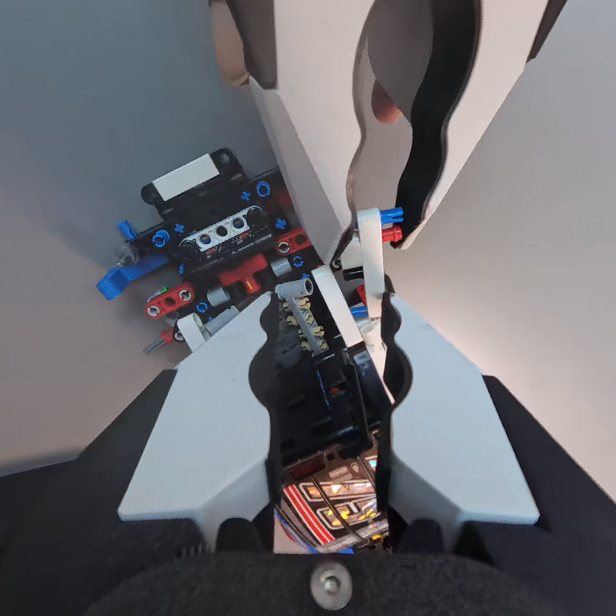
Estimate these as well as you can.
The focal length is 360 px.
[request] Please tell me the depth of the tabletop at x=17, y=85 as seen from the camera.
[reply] 15.2 centimetres.
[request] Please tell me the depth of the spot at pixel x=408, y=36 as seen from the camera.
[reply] 11.4 centimetres.
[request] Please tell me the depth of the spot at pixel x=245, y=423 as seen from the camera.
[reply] 7.9 centimetres.
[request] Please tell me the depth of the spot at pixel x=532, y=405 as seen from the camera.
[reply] 25.8 centimetres.
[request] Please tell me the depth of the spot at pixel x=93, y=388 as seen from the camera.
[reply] 21.2 centimetres.
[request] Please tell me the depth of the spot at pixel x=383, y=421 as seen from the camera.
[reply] 8.0 centimetres.
